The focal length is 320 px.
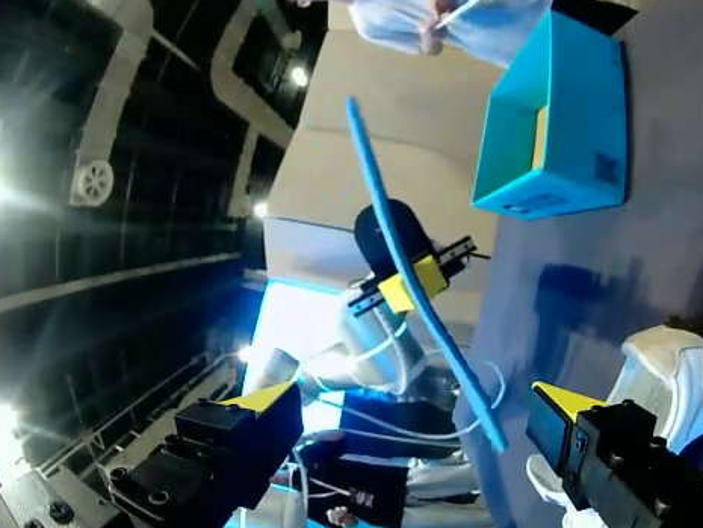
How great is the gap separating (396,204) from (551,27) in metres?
0.373

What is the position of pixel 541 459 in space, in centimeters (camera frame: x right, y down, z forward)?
(14.9, 16.4, 19.2)

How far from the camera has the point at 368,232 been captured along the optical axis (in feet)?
1.067

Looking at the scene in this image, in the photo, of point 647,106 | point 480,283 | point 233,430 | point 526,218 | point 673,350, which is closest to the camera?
point 233,430

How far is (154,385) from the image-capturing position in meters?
3.662

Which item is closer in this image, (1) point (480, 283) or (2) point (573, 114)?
(2) point (573, 114)

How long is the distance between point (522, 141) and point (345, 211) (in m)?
1.336

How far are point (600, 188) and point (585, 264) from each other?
0.447 feet

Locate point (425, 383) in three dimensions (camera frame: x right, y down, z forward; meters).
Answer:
(0.532, 0.900, 2.224)

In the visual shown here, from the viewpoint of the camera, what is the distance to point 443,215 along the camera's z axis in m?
1.854

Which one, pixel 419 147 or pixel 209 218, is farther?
pixel 209 218

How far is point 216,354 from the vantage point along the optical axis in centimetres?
493.5

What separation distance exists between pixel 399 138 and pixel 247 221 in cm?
389.8

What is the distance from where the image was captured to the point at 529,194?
1.427 ft

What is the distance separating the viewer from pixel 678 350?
124mm

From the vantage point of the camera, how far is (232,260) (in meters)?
5.082

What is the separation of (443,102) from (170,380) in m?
4.792

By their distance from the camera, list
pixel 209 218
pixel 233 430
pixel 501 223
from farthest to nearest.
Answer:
pixel 209 218, pixel 501 223, pixel 233 430

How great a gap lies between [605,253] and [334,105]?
6.785ft

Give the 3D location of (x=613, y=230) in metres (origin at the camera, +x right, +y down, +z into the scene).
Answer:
(0.358, -0.051, 0.331)

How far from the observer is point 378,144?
6.577ft

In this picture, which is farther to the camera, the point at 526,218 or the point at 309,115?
the point at 309,115

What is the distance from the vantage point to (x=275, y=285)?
82.47 inches
